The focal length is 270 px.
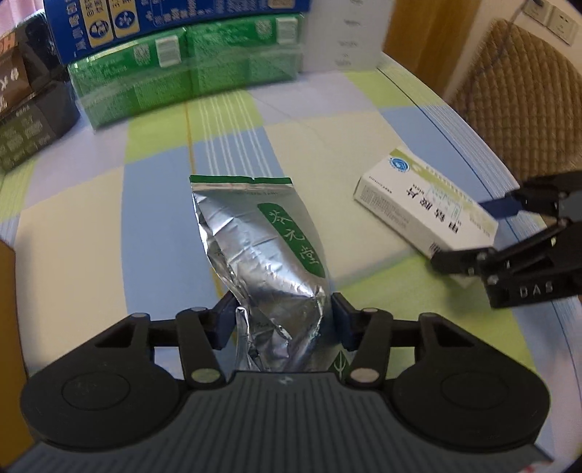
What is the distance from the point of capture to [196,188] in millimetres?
143

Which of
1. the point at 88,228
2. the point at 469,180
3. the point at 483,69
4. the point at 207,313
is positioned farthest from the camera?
the point at 483,69

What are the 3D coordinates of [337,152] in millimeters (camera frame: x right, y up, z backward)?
(48, 75, -245)

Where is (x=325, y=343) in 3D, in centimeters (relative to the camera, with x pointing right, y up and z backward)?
(1.8, -5.0, -11.4)

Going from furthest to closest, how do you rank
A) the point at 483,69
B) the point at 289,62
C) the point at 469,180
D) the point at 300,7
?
the point at 483,69
the point at 289,62
the point at 469,180
the point at 300,7

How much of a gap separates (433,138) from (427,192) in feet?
0.440

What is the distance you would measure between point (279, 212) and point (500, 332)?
21.0cm

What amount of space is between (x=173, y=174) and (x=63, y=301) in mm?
144

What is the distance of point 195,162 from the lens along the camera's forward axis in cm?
22.7

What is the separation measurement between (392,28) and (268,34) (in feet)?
1.413

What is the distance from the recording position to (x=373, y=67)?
0.341 meters

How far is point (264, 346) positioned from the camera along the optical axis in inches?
4.61

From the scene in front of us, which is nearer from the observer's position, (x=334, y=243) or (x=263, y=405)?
(x=263, y=405)

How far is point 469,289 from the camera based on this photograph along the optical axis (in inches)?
7.26

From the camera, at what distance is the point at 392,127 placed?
27.6 cm

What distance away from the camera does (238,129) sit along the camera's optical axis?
0.825 feet

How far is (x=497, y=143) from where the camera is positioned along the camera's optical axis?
21.78 inches

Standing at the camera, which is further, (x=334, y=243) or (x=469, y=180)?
(x=469, y=180)

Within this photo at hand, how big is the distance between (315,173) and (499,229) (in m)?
0.204

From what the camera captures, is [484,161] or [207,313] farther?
[484,161]

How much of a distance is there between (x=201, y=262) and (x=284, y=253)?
0.265 feet

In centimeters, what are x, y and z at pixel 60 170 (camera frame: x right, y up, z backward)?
(-24.6, 6.7, -21.4)

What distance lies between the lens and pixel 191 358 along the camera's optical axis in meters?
0.066
